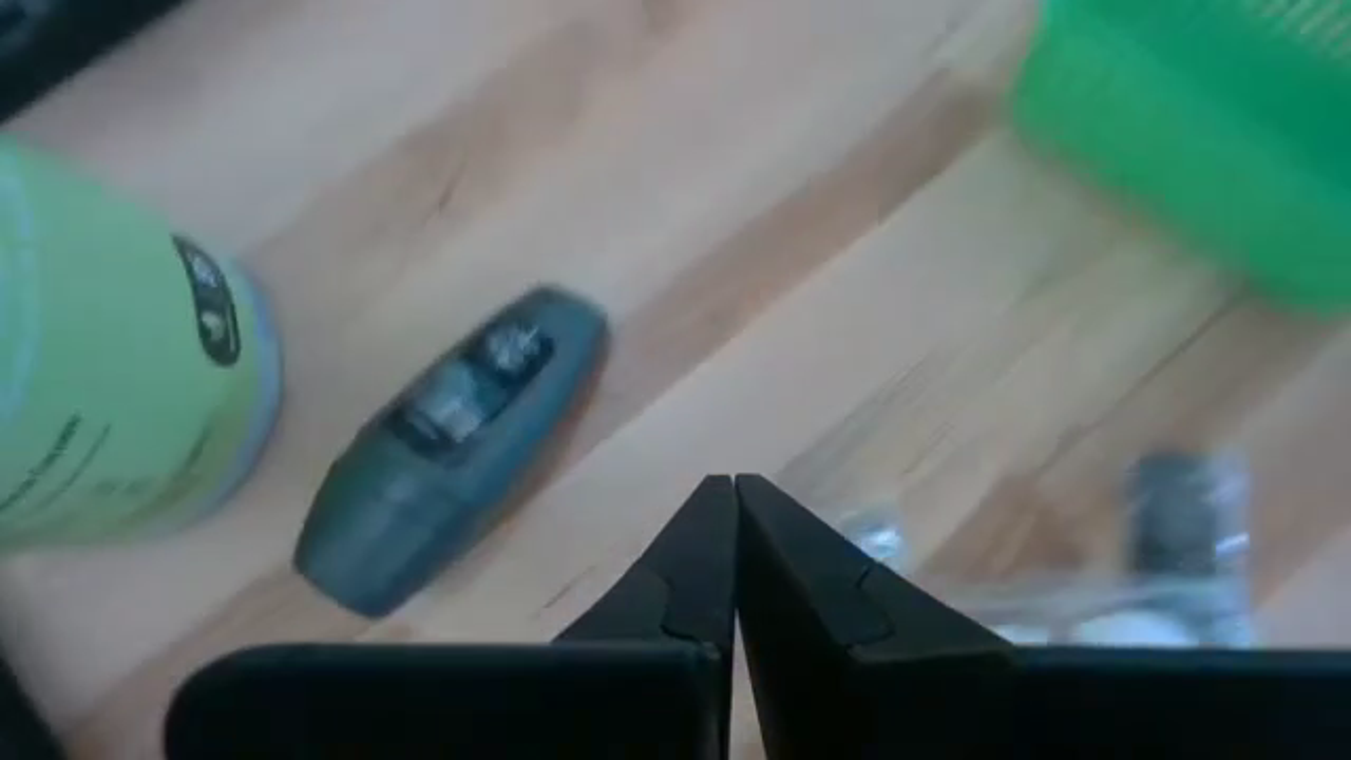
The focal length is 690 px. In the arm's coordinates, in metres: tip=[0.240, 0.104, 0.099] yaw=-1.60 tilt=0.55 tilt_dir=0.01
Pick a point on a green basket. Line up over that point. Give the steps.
Green basket: at (1170, 96)
Spot straight below the gripper: (721, 516)
Offset right in the image ≈ 0.126 m
Offset up in the image ≈ 0.114 m
Image right, in the arm's axes = (cos(yaw), sin(yaw)) = (cos(-1.60), sin(-1.60)) = (-0.029, -1.000)
Image up, in the arm's axes = (-sin(yaw), cos(yaw)) = (1.000, -0.029)
Move = offset right * image right + offset up * image up = 0.126 * (-0.029, -1.000) + 0.114 * (1.000, -0.029) = (0.110, -0.129) m
Goal = tip + move = (0.240, 0.104) + (0.110, -0.129) = (0.350, -0.025) m
Length of the move = sqrt(0.110^2 + (-0.129)^2) = 0.170 m
Lined up to begin with (within 0.02 m)? 0.170 >= 0.02, so no
